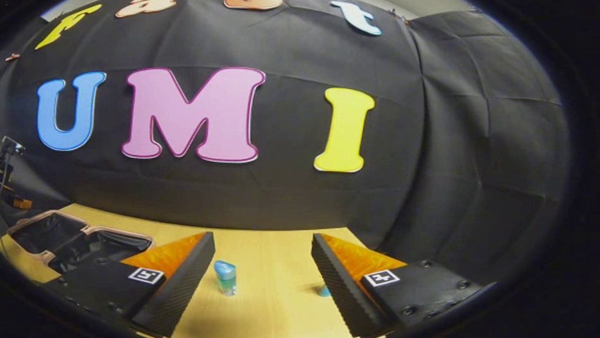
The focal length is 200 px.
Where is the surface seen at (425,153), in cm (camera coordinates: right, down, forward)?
(52.5, -6.8, 65.5)

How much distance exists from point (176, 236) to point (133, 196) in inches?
7.80

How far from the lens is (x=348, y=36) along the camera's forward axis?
45.1 cm

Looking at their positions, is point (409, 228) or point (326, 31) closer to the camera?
point (326, 31)

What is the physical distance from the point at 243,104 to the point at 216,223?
40.1 centimetres

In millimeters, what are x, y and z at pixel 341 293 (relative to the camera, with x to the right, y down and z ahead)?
(26, 72, 78)

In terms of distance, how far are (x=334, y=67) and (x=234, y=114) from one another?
0.317m

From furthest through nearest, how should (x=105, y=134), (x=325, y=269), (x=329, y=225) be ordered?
(x=329, y=225) > (x=105, y=134) > (x=325, y=269)

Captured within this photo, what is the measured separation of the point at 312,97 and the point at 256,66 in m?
0.169

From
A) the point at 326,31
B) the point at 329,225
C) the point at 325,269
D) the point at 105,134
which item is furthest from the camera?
the point at 329,225

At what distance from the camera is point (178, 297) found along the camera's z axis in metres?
0.055

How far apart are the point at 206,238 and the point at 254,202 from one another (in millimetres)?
422

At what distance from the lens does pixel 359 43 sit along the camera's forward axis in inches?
18.41

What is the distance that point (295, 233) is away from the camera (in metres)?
0.606

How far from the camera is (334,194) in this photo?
1.974ft

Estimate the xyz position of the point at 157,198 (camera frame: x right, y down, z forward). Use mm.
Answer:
(-407, 101, 445)

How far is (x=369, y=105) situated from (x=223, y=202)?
1.773 ft

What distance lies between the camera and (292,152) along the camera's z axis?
0.510 meters

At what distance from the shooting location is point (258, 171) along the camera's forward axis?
1.643 ft

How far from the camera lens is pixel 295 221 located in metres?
0.603

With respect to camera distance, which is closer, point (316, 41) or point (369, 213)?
point (316, 41)

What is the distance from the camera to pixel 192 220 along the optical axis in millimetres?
507

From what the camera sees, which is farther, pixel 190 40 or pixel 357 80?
pixel 357 80
